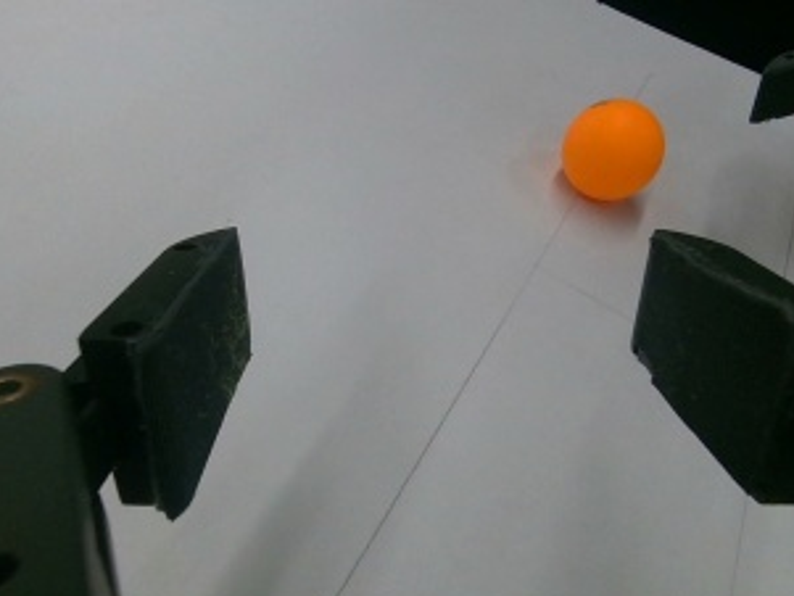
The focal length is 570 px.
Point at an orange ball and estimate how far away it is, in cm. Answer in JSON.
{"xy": [613, 149], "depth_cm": 22.0}
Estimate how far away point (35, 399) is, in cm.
6.6
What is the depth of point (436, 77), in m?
0.28
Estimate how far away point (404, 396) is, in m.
0.17
